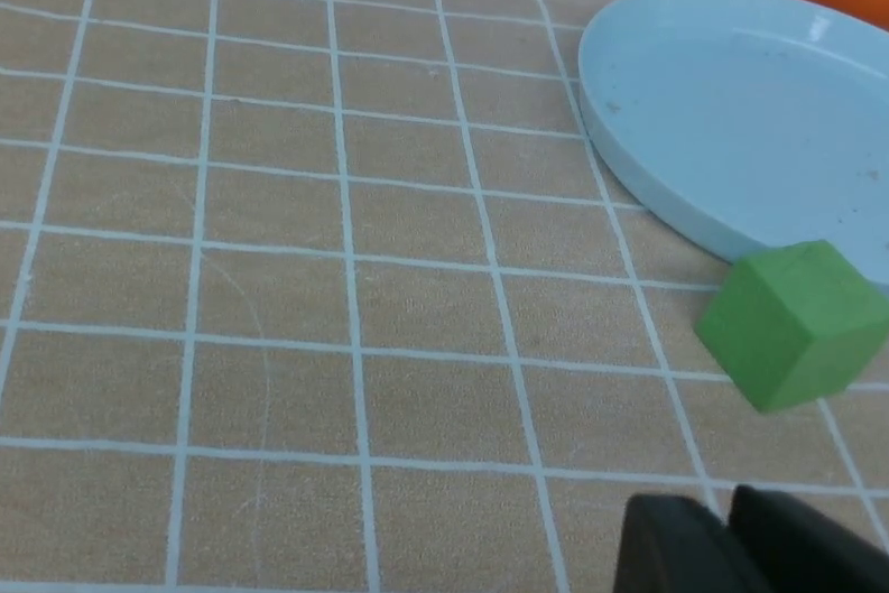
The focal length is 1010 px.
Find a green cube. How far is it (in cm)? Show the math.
Position in the image: (795, 324)
Edges: (736, 384), (850, 264)
Apparent size = √((850 - 736)² + (384 - 264)²) = 166 px
True size ≈ 4.8 cm
Depth = focal length × true size / apparent size = 1010 × 4.8 / 166 = 29.2 cm
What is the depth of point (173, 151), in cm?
33.9
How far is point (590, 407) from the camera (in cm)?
29.2
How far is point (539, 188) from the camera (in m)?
0.359
